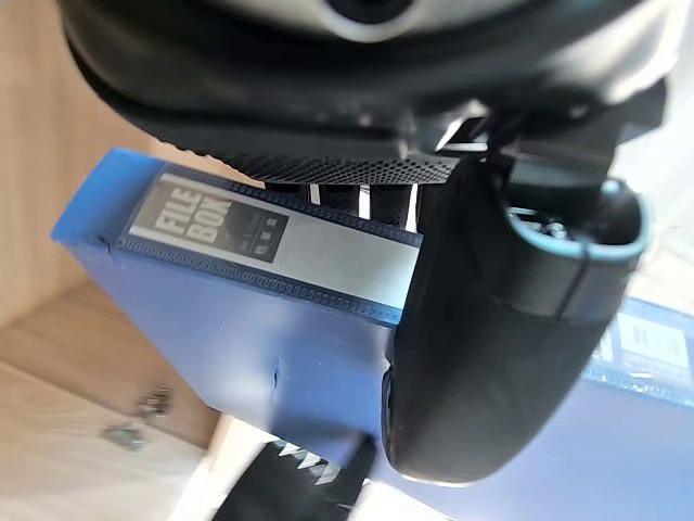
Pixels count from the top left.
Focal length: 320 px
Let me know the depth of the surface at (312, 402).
147 mm
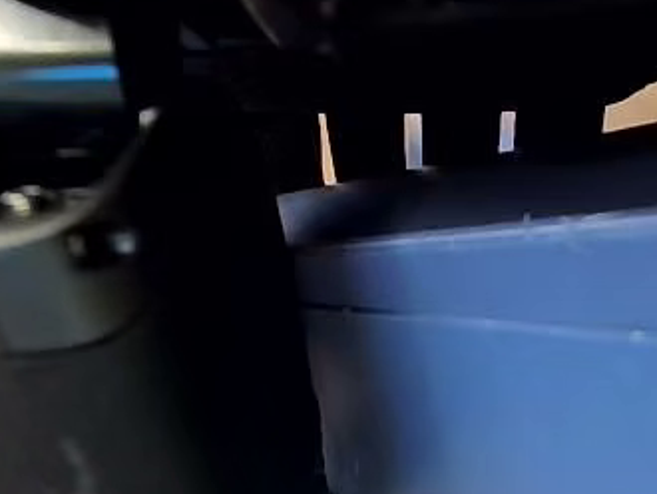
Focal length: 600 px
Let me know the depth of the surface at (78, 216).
50 mm
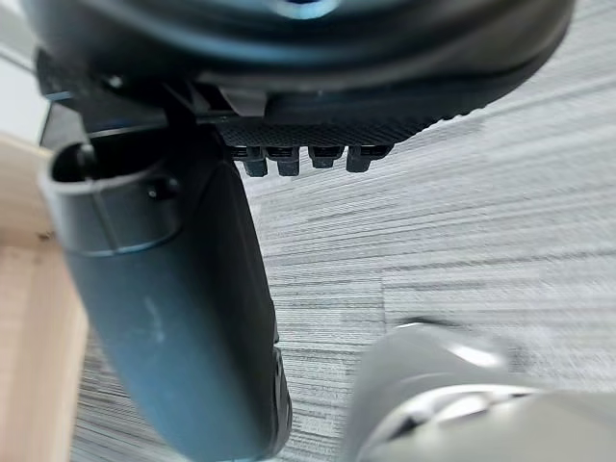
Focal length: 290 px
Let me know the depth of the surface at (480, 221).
528 mm
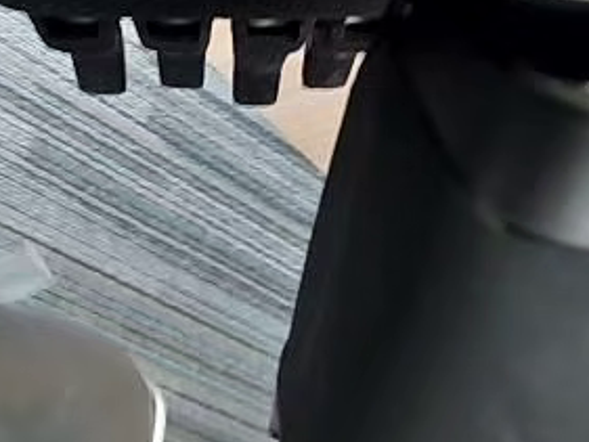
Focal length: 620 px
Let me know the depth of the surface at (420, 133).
52 mm
